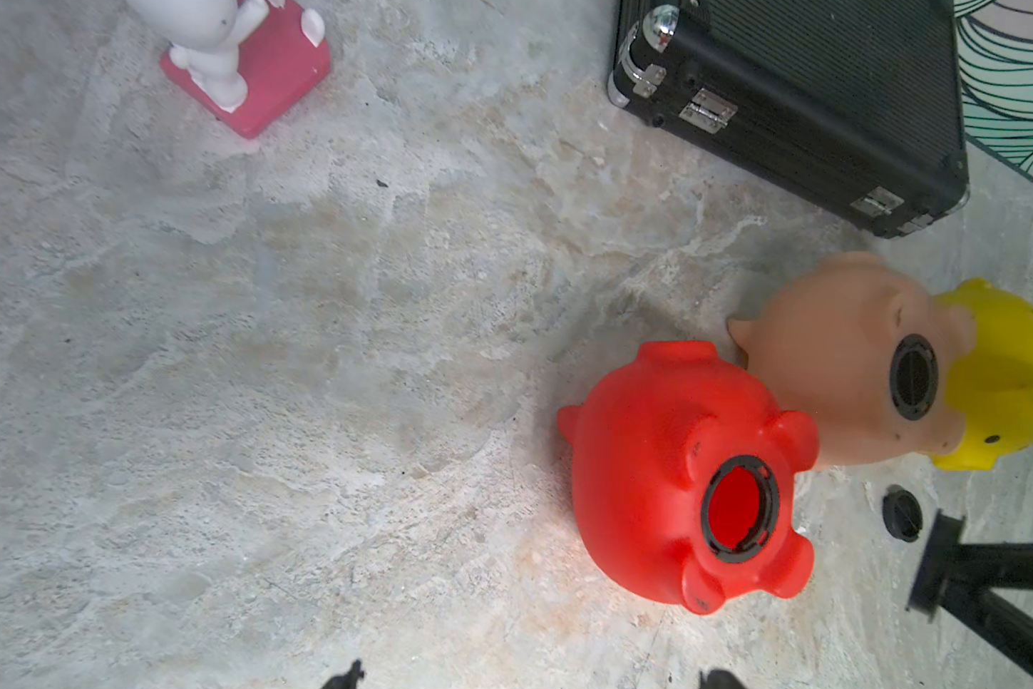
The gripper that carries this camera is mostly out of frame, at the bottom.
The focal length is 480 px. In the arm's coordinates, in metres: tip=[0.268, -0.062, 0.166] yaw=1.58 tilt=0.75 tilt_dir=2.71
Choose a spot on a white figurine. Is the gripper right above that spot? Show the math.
White figurine: at (210, 31)
Where the gripper would land: (411, 585)
Error right in the picture: about -0.097 m
Error up in the picture: about 0.213 m
Picture right, in the arm's axes = (cos(yaw), sin(yaw)) = (cos(1.58), sin(1.58)) = (-0.009, 1.000)
Picture up, in the arm's axes = (-sin(yaw), cos(yaw)) = (-1.000, -0.009)
Move = error right * picture right + error up * picture up = -0.097 * (-0.009, 1.000) + 0.213 * (-1.000, -0.009) = (-0.212, -0.099) m
Target = tip + move = (0.268, -0.062) + (-0.212, -0.099) = (0.056, -0.161) m
Distance to move = sqrt((-0.212)^2 + (-0.099)^2) = 0.234 m
Lined up (within 0.02 m)? 0.234 >= 0.02, so no
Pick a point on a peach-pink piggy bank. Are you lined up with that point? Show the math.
Peach-pink piggy bank: at (833, 364)
Where the gripper would land: (411, 585)
Error right in the picture: about 0.209 m
Error up in the picture: about 0.106 m
Picture right, in the arm's axes = (cos(yaw), sin(yaw)) = (cos(1.58), sin(1.58)) = (-0.009, 1.000)
Picture up, in the arm's axes = (-sin(yaw), cos(yaw)) = (-1.000, -0.009)
Move = error right * picture right + error up * picture up = 0.209 * (-0.009, 1.000) + 0.106 * (-1.000, -0.009) = (-0.108, 0.208) m
Target = tip + move = (0.268, -0.062) + (-0.108, 0.208) = (0.160, 0.146) m
Distance to move = sqrt((-0.108)^2 + 0.208^2) = 0.234 m
Lined up (within 0.02 m)? 0.234 >= 0.02, so no
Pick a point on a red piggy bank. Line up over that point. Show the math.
Red piggy bank: at (661, 453)
Where the gripper would land: (411, 585)
Error right in the picture: about 0.087 m
Error up in the picture: about 0.055 m
Picture right, in the arm's axes = (cos(yaw), sin(yaw)) = (cos(1.58), sin(1.58)) = (-0.009, 1.000)
Picture up, in the arm's axes = (-sin(yaw), cos(yaw)) = (-1.000, -0.009)
Move = error right * picture right + error up * picture up = 0.087 * (-0.009, 1.000) + 0.055 * (-1.000, -0.009) = (-0.056, 0.087) m
Target = tip + move = (0.268, -0.062) + (-0.056, 0.087) = (0.212, 0.025) m
Distance to move = sqrt((-0.056)^2 + 0.087^2) = 0.103 m
Lined up already (within 0.02 m)? 0.103 >= 0.02, so no
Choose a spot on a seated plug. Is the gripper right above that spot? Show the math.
Seated plug: at (913, 375)
Where the gripper would land: (411, 585)
Error right in the picture: about 0.254 m
Error up in the picture: about 0.102 m
Picture right, in the arm's axes = (cos(yaw), sin(yaw)) = (cos(1.58), sin(1.58)) = (-0.009, 1.000)
Picture up, in the arm's axes = (-sin(yaw), cos(yaw)) = (-1.000, -0.009)
Move = error right * picture right + error up * picture up = 0.254 * (-0.009, 1.000) + 0.102 * (-1.000, -0.009) = (-0.104, 0.253) m
Target = tip + move = (0.268, -0.062) + (-0.104, 0.253) = (0.164, 0.191) m
Distance to move = sqrt((-0.104)^2 + 0.253^2) = 0.274 m
Lined up (within 0.02 m)? 0.274 >= 0.02, so no
